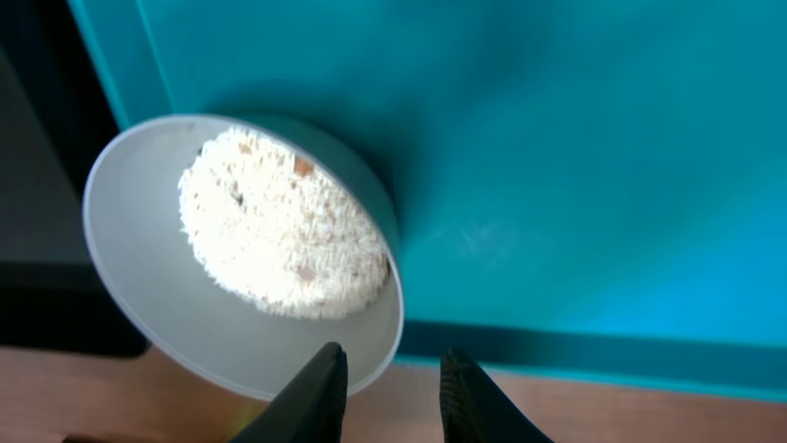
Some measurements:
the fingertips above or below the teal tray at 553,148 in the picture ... below
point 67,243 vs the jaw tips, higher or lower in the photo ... higher
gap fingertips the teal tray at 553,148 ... 95mm
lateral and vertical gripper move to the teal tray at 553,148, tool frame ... right: 57mm / up: 34mm
